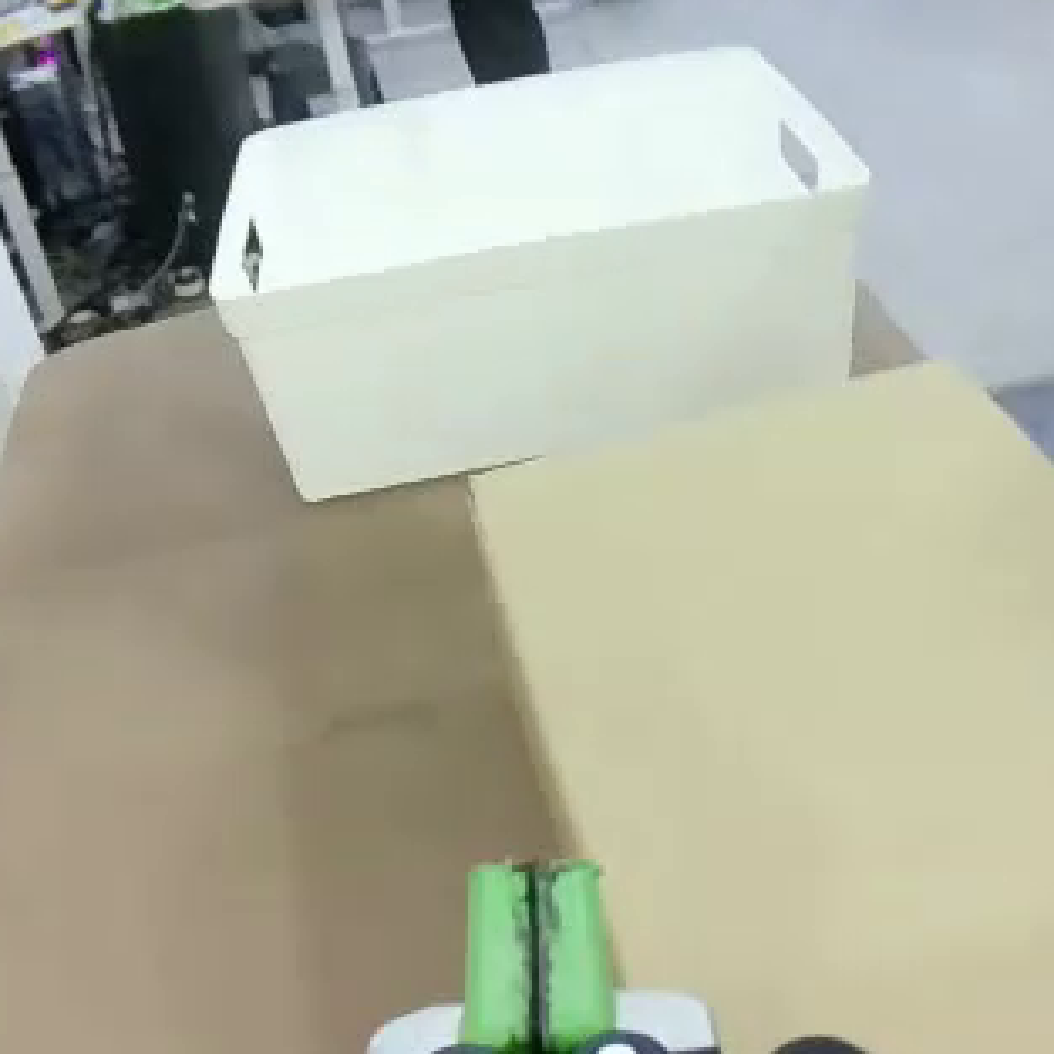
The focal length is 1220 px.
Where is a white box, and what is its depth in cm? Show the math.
Position in the image: (557, 260)
Opposite edges: (230, 328), (864, 201)
Apparent span = √((864 - 230)² + (328 - 201)²) = 647 px
Real span ≈ 33.6 cm
Depth = focal length × real span / apparent span = 1220 × 33.6 / 647 = 63.4 cm
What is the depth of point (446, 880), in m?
0.487
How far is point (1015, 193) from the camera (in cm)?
302.6
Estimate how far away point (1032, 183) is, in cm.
305.3
